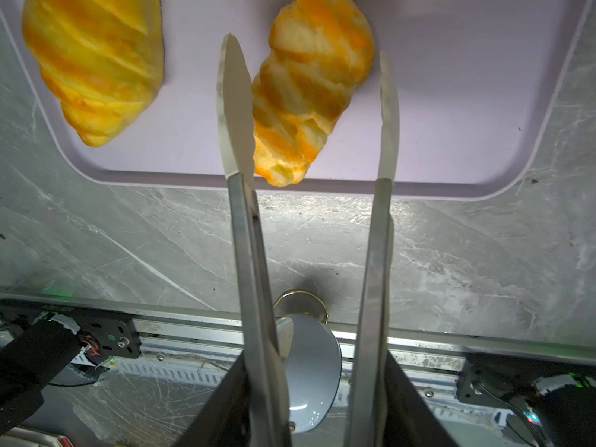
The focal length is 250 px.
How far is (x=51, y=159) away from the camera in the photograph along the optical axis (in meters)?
0.257

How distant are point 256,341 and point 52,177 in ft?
1.015

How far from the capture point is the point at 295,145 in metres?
0.159

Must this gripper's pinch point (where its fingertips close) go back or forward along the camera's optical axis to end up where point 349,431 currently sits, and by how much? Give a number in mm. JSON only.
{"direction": "back", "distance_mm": 30}

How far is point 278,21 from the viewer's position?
0.457ft

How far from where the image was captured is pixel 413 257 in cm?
23.0

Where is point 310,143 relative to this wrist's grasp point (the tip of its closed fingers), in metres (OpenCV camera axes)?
(0.003, -0.096, 0.063)

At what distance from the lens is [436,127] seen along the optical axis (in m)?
0.176

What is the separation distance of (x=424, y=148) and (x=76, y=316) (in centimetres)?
44.5

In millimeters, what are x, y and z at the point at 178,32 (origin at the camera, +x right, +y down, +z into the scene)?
(-85, -128, 181)

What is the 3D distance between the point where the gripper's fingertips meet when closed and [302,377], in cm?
12.4

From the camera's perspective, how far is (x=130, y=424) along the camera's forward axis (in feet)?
1.541

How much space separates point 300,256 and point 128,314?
25.2cm

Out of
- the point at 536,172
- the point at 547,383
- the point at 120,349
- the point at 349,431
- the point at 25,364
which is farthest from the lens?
the point at 120,349

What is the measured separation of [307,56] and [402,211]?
13.8cm

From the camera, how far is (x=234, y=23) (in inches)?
6.77

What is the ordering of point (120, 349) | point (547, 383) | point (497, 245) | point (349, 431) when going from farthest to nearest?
point (120, 349)
point (547, 383)
point (497, 245)
point (349, 431)

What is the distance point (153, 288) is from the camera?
1.030 feet

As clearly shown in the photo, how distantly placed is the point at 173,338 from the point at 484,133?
0.405 metres

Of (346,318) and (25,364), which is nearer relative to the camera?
(346,318)

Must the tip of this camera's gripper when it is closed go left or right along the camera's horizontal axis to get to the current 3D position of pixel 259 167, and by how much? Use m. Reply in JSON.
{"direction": "left", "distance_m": 0.031}

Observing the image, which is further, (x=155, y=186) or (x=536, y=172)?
(x=155, y=186)

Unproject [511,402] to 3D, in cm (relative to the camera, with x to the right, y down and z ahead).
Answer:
(23.3, 18.4, 26.5)

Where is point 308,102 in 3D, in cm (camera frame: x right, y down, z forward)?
(0.7, -6.6, 14.3)

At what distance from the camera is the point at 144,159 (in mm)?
233

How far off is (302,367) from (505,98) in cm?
23.6

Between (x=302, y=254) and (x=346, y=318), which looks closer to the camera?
(x=302, y=254)
